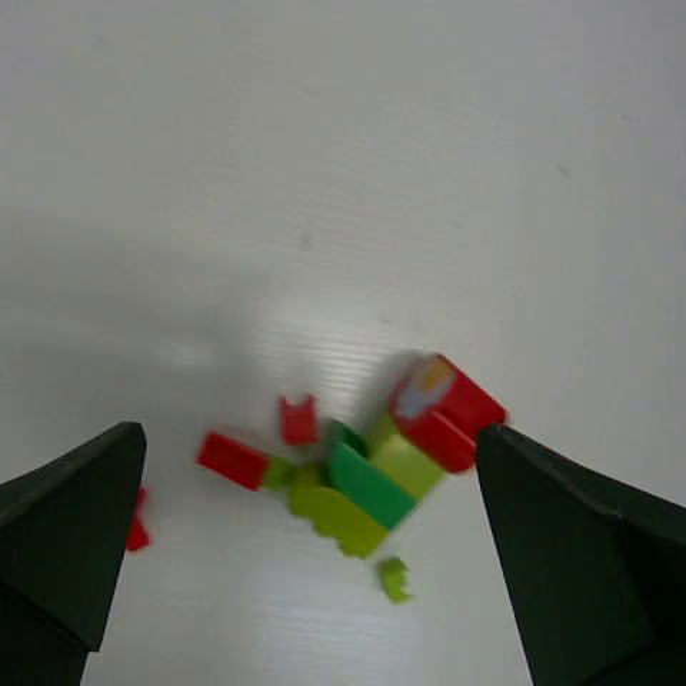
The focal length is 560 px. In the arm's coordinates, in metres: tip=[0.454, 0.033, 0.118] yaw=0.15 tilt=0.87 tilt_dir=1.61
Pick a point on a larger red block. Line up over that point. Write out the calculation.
Larger red block: at (448, 412)
Where the gripper would land: (275, 394)
Error right in the image ≈ 0.071 m
Error up in the image ≈ -0.005 m
Image right, in the arm's axes = (cos(yaw), sin(yaw)) = (cos(0.15), sin(0.15)) = (0.989, 0.149)
Image up, in the arm's axes = (-sin(yaw), cos(yaw)) = (-0.149, 0.989)
Move = error right × image right + error up × image up = 0.071 × (0.989, 0.149) + (-0.005) × (-0.149, 0.989) = (0.071, 0.006) m
Target = tip + move = (0.454, 0.033) + (0.071, 0.006) = (0.525, 0.039) m
Length of the move = √(0.071² + 0.006²) = 0.071 m
Lined up to begin with (within 0.02 m)? 0.071 ≥ 0.02, so no
